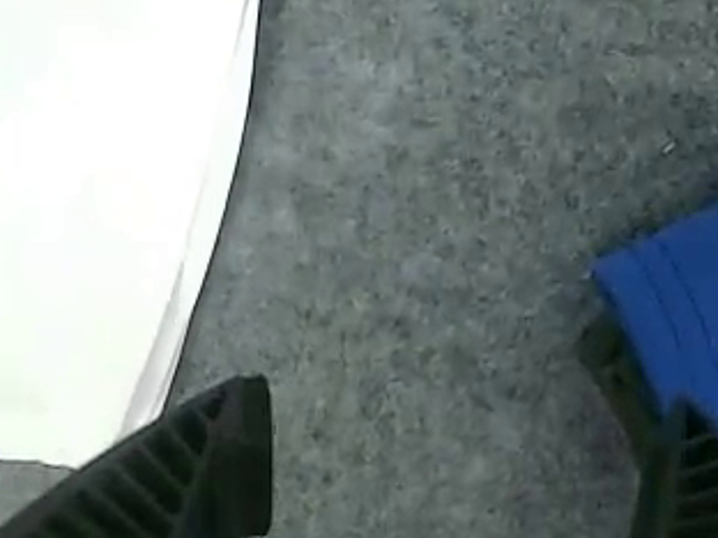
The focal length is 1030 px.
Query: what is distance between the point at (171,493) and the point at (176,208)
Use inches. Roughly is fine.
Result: 7
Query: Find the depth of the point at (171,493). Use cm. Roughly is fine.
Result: 11
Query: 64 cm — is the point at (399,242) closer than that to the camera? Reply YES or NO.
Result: YES
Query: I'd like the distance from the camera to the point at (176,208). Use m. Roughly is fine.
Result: 0.27
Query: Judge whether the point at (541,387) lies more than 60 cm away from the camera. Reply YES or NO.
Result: NO
